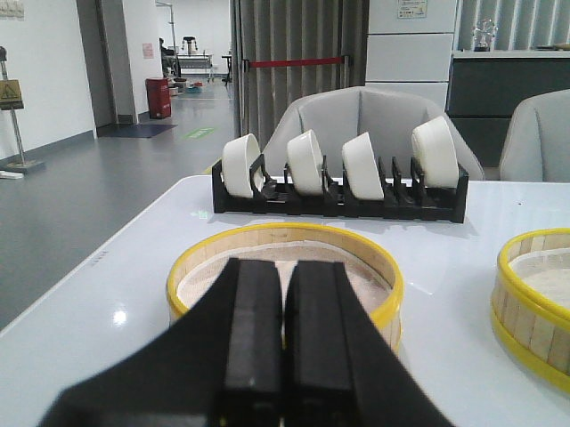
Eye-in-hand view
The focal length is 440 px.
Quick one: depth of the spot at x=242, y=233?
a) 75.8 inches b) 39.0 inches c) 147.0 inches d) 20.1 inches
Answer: d
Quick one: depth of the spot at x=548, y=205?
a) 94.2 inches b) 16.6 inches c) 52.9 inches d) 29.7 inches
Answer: d
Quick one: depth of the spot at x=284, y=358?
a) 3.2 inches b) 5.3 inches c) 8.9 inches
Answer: a
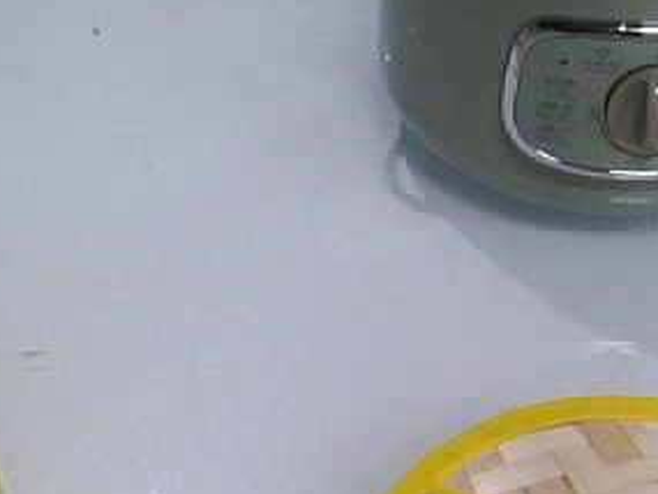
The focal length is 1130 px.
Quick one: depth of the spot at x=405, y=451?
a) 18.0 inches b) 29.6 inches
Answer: a
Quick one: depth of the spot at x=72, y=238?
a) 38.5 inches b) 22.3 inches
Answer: b
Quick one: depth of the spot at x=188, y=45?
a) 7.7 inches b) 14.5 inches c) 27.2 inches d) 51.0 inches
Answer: c
